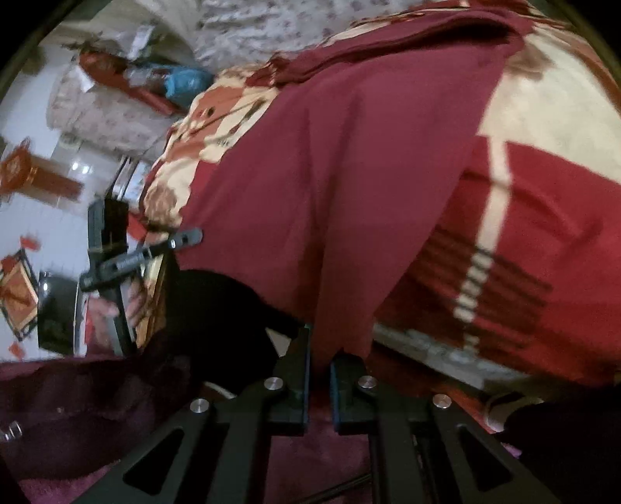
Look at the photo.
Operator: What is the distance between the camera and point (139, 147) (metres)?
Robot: 1.143
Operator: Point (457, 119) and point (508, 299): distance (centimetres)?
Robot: 10.5
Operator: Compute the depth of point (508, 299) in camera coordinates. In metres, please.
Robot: 0.106
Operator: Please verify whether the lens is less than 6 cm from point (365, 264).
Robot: no
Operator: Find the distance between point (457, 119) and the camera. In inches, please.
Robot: 3.6
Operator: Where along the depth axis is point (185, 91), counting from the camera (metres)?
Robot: 0.768
